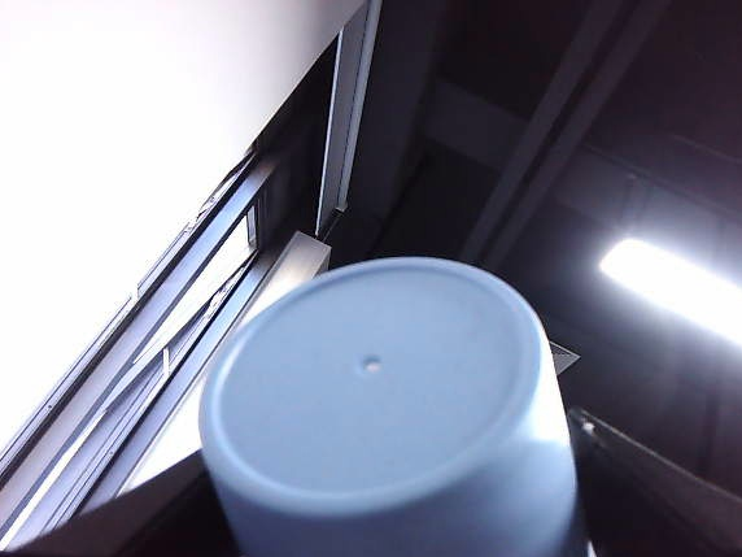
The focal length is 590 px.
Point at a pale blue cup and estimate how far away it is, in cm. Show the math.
Location: (378, 378)
Edges: (218, 498), (566, 425)
Size in the image = sqrt((566 - 218)^2 + (498 - 425)^2) = 356 px
Actual size: about 5.4 cm
Distance = focal length * actual size / size in the image = 590 * 5.4 / 356 = 8.9 cm
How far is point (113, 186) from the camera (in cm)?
126.5
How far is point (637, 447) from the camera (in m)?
0.110
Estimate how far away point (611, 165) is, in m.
2.634
